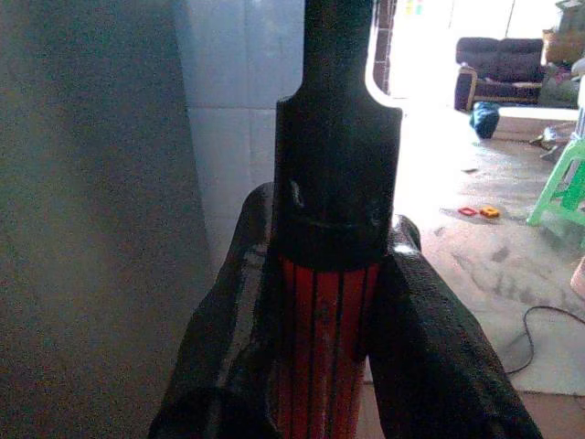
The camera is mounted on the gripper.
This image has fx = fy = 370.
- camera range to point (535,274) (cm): 143
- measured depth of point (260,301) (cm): 6
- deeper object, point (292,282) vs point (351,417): point (351,417)
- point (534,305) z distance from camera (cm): 128
